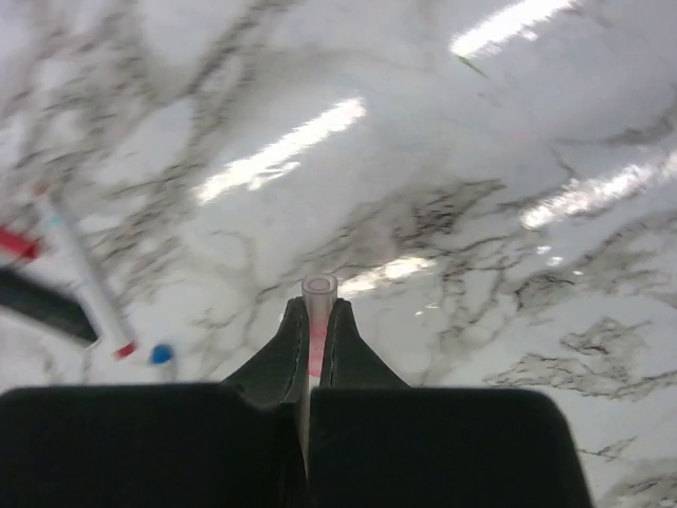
I want the depth gap: how far behind the surface at [315, 285] is the surface at [428, 111]?
=> about 3.3 centimetres
Estimate the camera's range to the surface at [656, 314].
=> about 17.6 centimetres
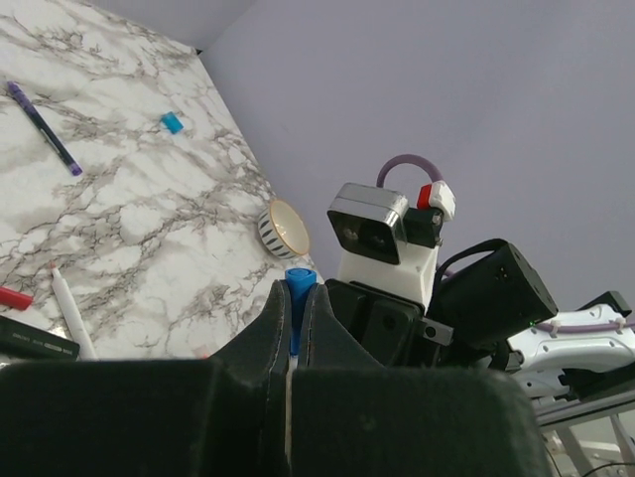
I want the depth gap: how far behind the surface at [571, 397] is the surface at [143, 89]?
=> about 15.6 centimetres
Estimate the camera's range to the surface at [495, 246].
=> about 27.6 centimetres
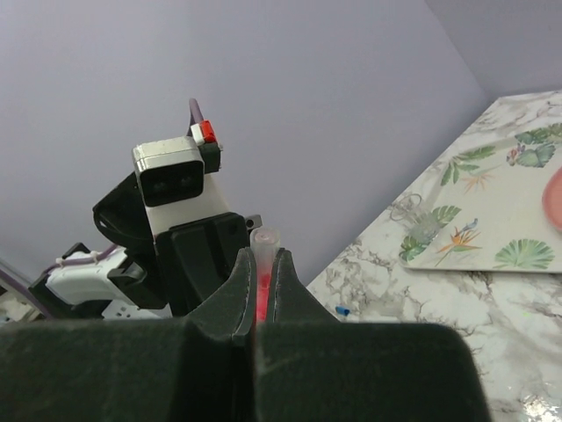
I want the depth gap: how far behind the surface at [484, 240] is the surface at [428, 46]?
=> about 26.7 centimetres
Estimate the camera's range to the surface at [504, 58].
=> about 71.8 centimetres
